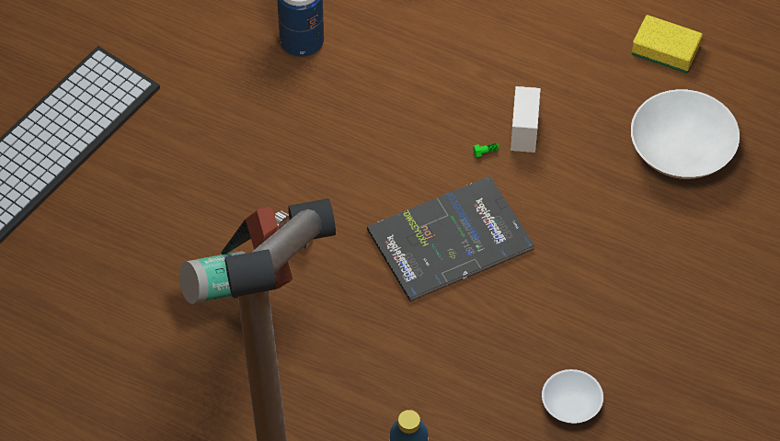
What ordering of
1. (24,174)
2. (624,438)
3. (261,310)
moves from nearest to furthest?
(261,310) < (624,438) < (24,174)

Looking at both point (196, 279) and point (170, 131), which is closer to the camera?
point (196, 279)

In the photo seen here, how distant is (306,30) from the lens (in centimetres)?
373.6

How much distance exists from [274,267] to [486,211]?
2.233 ft

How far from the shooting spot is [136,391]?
3.446 meters

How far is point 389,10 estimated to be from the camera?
3850 mm

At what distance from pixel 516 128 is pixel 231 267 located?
2.701 feet

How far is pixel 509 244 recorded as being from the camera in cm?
357.9

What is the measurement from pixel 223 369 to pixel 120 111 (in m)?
0.496

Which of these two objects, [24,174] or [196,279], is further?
[24,174]

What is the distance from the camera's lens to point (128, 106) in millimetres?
3722

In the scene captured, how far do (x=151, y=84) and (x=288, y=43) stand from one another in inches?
8.99

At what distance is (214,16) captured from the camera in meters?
3.842

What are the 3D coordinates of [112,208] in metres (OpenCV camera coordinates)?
(-0.427, -0.019, 3.629)

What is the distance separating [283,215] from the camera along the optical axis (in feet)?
11.706

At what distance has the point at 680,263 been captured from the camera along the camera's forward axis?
3.574 metres

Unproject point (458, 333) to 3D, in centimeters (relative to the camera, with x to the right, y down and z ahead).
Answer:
(10.2, 16.8, 350.4)

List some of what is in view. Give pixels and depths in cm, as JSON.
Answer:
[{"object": "bowl", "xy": [684, 133], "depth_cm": 370.6}, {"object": "sponge", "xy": [667, 44], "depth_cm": 376.7}]
